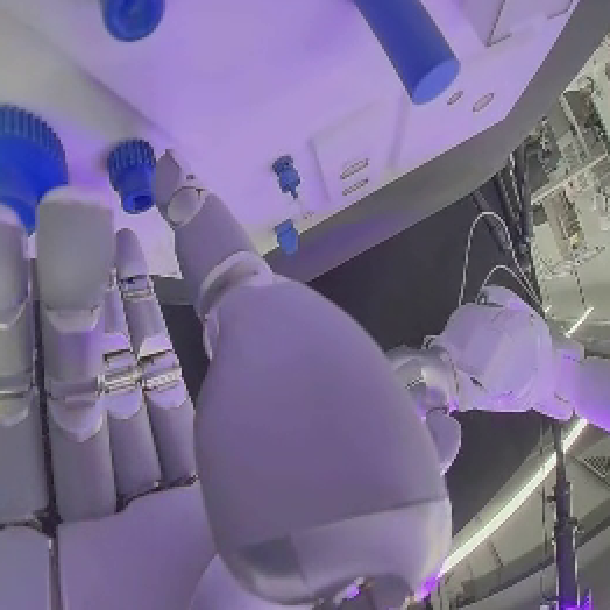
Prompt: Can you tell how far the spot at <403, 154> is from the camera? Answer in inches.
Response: 10.6in

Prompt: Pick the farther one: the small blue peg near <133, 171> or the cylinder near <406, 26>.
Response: the small blue peg

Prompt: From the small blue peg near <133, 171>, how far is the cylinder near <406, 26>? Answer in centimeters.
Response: 10.6cm

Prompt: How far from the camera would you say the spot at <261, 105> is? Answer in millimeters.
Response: 127mm

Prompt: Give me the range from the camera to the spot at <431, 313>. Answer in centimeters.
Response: 74.9cm

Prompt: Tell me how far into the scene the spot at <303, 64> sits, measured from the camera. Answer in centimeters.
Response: 10.8cm

